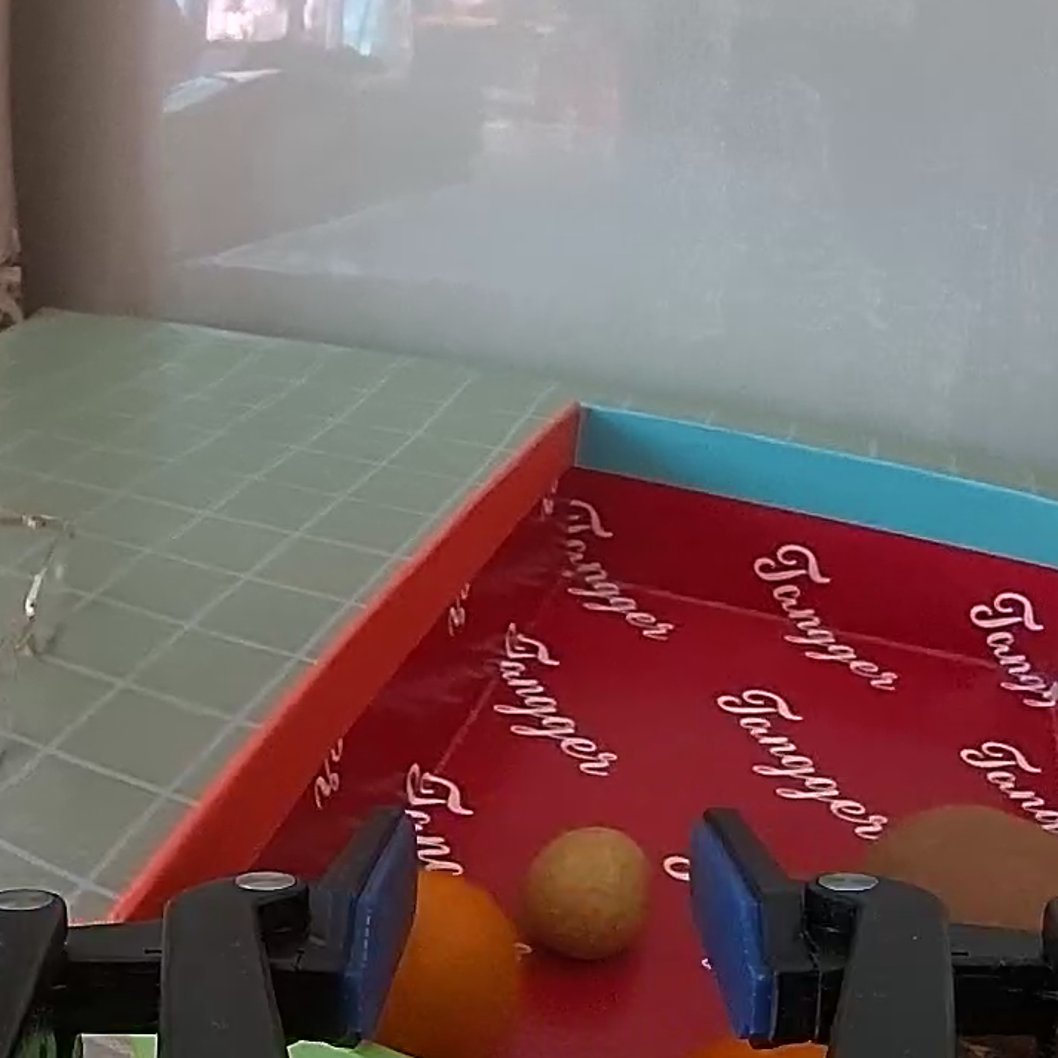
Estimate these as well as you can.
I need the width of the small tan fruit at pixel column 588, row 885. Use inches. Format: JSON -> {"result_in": 0.9}
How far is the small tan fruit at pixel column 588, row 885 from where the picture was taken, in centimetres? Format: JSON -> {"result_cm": 20.3}
